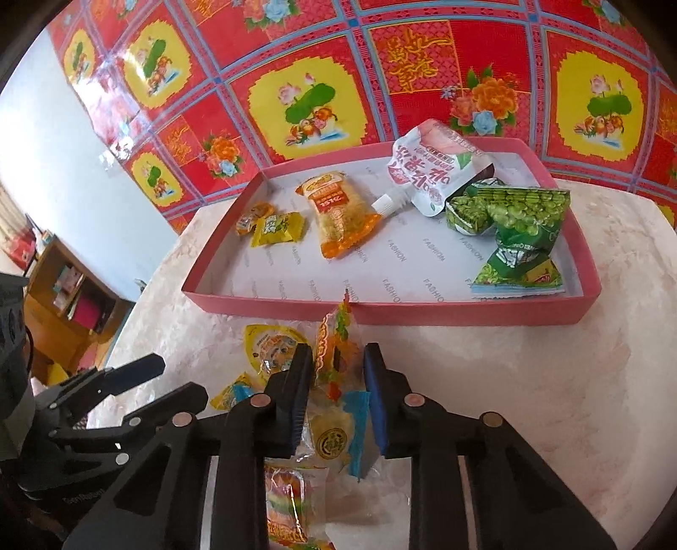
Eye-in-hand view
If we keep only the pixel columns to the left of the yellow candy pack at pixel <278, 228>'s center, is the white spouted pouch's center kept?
no

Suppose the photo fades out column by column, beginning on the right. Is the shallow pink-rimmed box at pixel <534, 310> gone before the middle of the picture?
yes

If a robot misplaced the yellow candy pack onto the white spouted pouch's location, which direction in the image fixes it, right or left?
left

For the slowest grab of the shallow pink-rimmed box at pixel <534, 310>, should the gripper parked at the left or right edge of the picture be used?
left

